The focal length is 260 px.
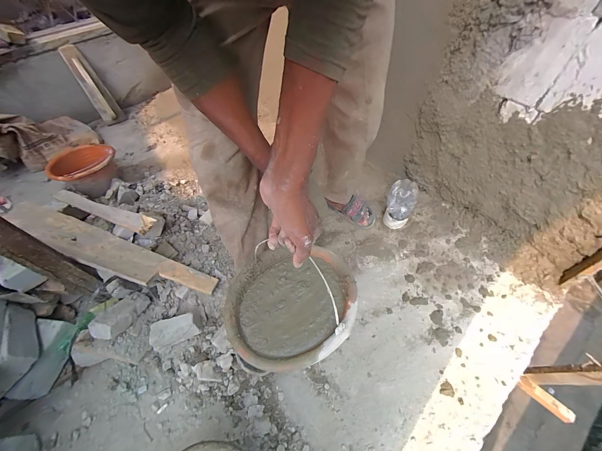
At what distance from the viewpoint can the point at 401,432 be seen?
656 millimetres

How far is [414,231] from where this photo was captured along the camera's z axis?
102.8cm

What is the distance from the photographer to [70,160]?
116.6 cm

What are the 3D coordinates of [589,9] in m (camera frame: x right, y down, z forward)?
(0.615, -0.460, 0.546)

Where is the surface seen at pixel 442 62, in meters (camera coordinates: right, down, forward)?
(0.433, -0.498, 0.783)

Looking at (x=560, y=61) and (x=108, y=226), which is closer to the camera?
(x=560, y=61)

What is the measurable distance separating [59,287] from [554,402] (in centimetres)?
190.1

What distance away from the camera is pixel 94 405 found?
0.717m

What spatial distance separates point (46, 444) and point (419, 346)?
1.028m

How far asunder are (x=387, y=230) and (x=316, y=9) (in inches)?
34.53

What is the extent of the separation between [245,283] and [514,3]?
2.948 ft

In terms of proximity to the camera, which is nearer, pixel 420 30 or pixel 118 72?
pixel 420 30

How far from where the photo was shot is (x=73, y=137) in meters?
1.401

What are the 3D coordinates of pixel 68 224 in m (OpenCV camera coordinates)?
(-0.764, -0.002, 0.843)

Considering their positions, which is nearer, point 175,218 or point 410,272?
point 410,272

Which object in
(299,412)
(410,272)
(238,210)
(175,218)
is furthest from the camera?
(175,218)

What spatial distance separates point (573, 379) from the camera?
0.932 meters

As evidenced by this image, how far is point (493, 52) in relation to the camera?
69.5 centimetres

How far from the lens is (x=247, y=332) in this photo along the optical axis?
46.4 cm

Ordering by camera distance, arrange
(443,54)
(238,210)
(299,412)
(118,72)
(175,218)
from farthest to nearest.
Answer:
(118,72), (175,218), (443,54), (299,412), (238,210)

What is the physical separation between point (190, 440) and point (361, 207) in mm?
915

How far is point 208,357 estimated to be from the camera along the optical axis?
2.464ft

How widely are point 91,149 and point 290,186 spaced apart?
4.474 feet
